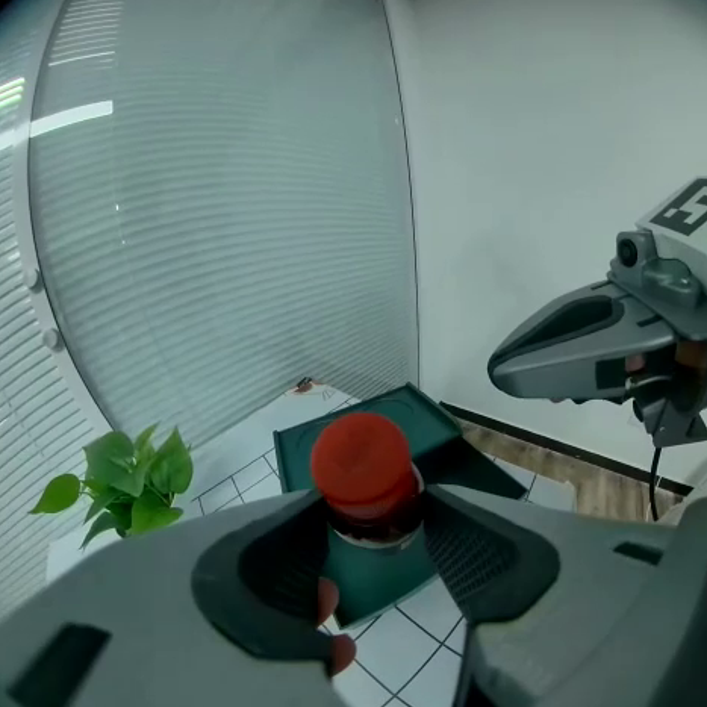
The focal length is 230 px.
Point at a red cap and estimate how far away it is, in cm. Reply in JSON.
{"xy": [364, 476], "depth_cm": 6.1}
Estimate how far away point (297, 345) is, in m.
0.60
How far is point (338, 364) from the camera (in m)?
0.73
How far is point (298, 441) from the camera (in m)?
0.32
